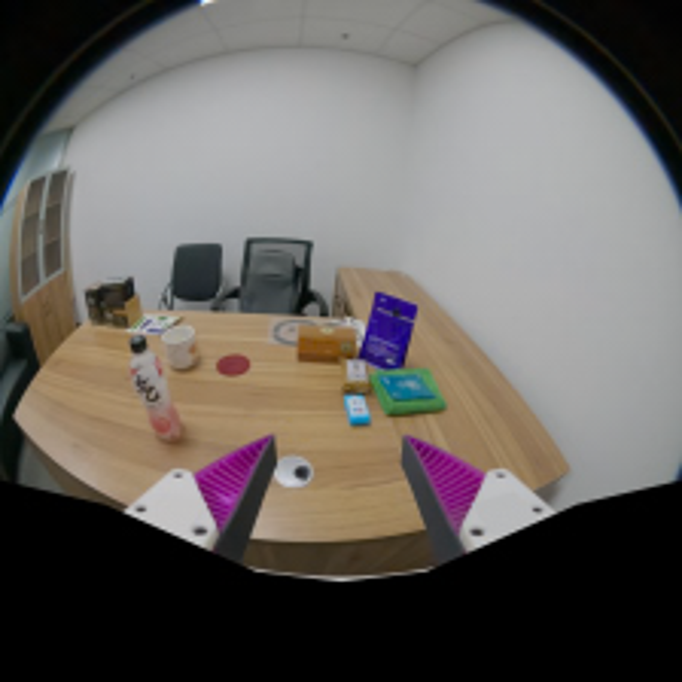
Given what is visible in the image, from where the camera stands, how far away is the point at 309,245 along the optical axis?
1.535 metres

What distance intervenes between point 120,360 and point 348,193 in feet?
5.684

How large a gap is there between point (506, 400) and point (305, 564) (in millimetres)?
664

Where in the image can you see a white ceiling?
(336, 31)

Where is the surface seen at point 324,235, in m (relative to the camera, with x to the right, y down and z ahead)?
(-0.124, -0.757, 1.832)

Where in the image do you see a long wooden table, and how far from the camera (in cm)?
(275, 427), 49.2 cm

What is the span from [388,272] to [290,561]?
1611mm

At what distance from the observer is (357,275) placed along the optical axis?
1510 mm

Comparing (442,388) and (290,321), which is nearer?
(442,388)

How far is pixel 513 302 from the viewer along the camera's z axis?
769 millimetres

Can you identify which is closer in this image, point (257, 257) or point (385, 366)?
point (385, 366)

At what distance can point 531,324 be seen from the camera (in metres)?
0.682

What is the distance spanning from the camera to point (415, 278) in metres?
1.564

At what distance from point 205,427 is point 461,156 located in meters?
1.454

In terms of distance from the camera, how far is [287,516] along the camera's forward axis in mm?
334

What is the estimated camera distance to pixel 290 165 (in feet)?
5.086

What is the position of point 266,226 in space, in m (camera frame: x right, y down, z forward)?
(-0.539, -0.815, 1.744)

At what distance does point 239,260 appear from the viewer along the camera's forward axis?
5.995ft

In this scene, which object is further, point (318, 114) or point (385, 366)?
point (318, 114)
